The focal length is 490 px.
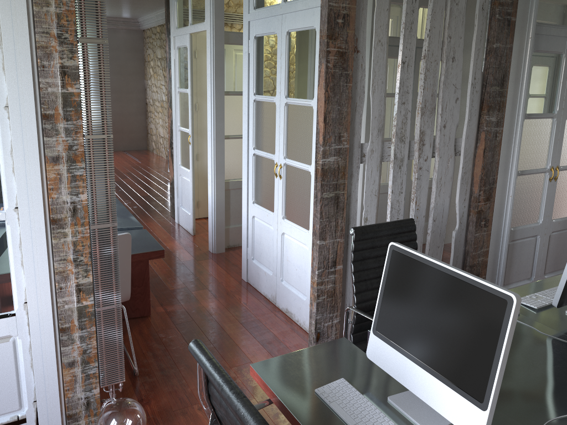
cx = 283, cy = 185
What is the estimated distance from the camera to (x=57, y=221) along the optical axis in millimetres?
2107

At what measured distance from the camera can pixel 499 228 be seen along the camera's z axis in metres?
3.48

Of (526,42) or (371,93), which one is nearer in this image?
(371,93)

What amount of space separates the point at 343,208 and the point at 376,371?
3.73ft

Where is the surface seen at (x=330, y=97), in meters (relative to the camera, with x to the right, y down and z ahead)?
(0.25, -0.46, 2.57)

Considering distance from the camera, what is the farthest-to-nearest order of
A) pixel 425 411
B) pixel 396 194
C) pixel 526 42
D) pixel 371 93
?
pixel 526 42 → pixel 396 194 → pixel 371 93 → pixel 425 411

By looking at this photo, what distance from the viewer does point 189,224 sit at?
5.57 meters

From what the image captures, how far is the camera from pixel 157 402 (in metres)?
2.68

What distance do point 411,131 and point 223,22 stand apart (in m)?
2.15

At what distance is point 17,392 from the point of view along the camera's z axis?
2201 mm

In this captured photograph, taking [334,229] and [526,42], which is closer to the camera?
[334,229]

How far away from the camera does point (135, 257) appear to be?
3064 millimetres

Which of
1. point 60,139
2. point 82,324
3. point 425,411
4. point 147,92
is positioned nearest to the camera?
point 425,411

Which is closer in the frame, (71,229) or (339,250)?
(71,229)

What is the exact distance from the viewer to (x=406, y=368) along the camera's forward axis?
1.54 meters

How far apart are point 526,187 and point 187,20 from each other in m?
3.61

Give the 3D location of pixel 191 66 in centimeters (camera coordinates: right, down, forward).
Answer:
(-97, -125, 514)

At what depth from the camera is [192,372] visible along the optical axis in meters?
2.97

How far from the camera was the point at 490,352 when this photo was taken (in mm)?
1299

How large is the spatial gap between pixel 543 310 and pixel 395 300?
1.06 metres

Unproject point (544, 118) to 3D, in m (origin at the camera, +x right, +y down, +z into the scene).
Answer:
(1.91, -0.49, 3.59)

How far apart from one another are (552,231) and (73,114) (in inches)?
142

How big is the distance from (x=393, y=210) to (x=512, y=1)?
1528mm
